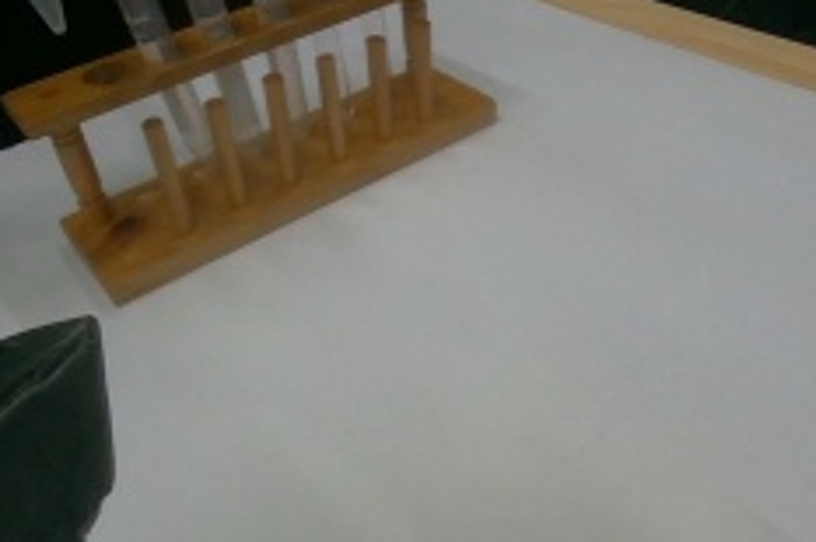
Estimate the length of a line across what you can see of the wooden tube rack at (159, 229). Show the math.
Actual size ≈ 20.7 cm
Edges: (74, 193), (427, 24)
Size in pixels = √((427 − 74)² + (193 − 24)²) = 391 px
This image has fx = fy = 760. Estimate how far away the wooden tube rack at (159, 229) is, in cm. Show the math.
Depth = focal length × actual size ÷ size in pixels = 760 × 20.7 ÷ 391 = 40.2 cm
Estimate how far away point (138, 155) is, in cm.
45.3
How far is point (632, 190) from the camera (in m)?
0.391
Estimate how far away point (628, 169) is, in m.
0.405
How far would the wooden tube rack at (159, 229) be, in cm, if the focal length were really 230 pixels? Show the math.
Depth = focal length × actual size ÷ size in pixels = 230 × 20.7 ÷ 391 = 12.2 cm
